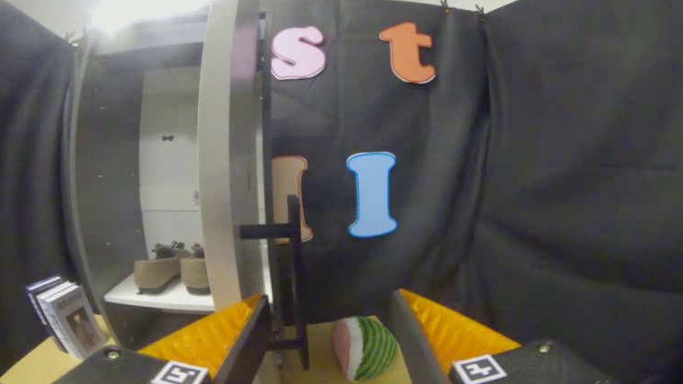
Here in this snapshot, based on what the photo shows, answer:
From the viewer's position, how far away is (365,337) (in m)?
0.69

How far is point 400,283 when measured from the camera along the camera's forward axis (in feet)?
3.31

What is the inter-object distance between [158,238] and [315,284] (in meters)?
0.55

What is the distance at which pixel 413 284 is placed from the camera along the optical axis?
101.7 centimetres

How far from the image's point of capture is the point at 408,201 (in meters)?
0.98

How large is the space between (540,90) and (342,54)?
659 mm

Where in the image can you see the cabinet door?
(232, 114)

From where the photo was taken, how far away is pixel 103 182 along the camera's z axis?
473mm

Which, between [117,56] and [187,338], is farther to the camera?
[117,56]

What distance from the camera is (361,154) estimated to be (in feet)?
3.10

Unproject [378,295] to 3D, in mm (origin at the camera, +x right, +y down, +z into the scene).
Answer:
(135, 430, 1015)

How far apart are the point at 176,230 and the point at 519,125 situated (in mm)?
1067

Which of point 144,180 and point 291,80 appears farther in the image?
point 291,80

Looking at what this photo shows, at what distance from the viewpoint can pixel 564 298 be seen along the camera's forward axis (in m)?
0.60

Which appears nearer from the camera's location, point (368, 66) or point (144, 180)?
point (144, 180)

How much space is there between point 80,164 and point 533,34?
1256 mm

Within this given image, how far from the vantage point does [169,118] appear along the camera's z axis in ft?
2.21

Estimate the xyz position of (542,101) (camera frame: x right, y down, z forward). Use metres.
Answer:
(0.608, -0.303, 0.707)

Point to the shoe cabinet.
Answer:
(142, 10)
